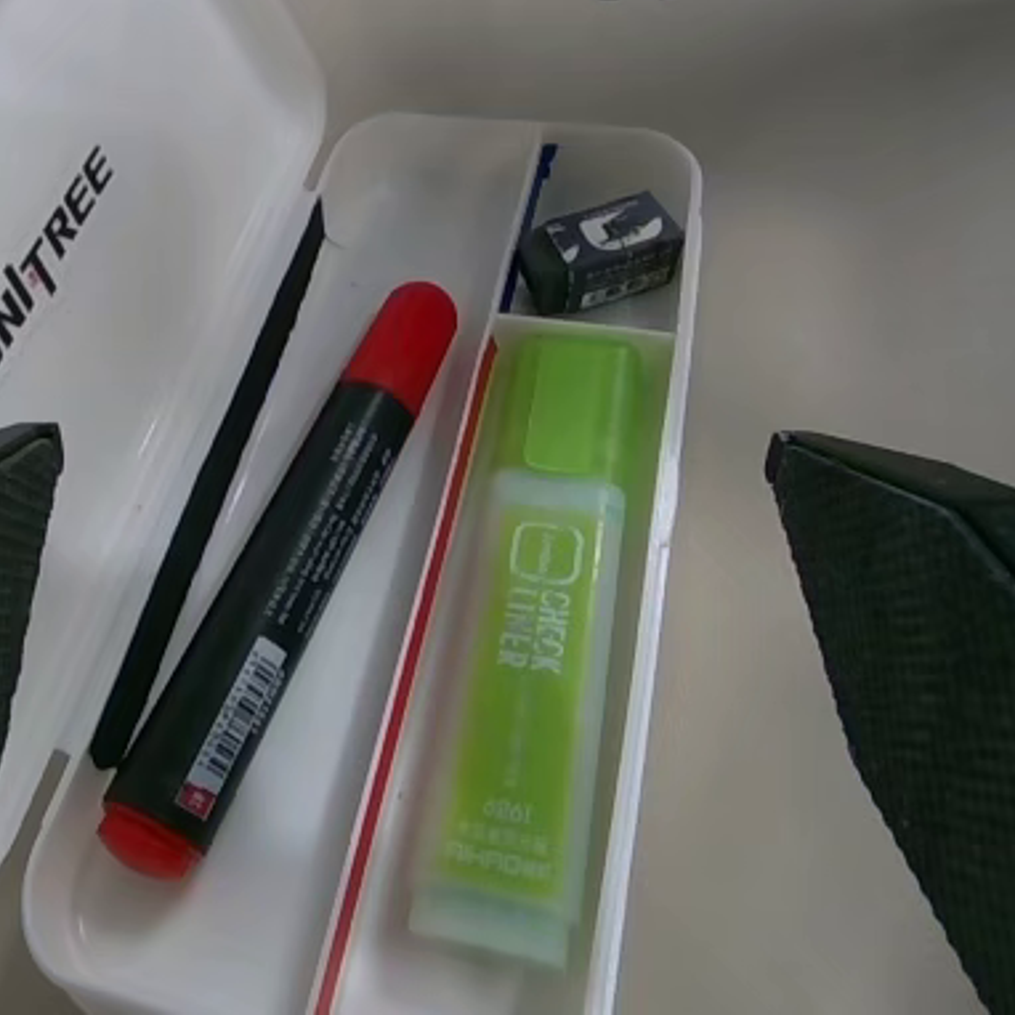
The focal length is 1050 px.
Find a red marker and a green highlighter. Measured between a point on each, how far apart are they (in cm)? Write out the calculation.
Red marker: pixel (176, 782), depth ≈ 18.6 cm
Green highlighter: pixel (500, 867), depth ≈ 17.0 cm
Offset in the image plane ≈ 5.6 cm
Depth offset = 18.6 - 17.0 = 1.6 cm
Total distance = √(offset in the image plane² + depth offset²) = √(5.6² + 1.6²) = 5.8 cm
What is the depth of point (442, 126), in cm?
27.6
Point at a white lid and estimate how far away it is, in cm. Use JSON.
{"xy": [104, 43], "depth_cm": 22.1}
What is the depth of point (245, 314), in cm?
26.4
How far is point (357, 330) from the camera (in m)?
0.26
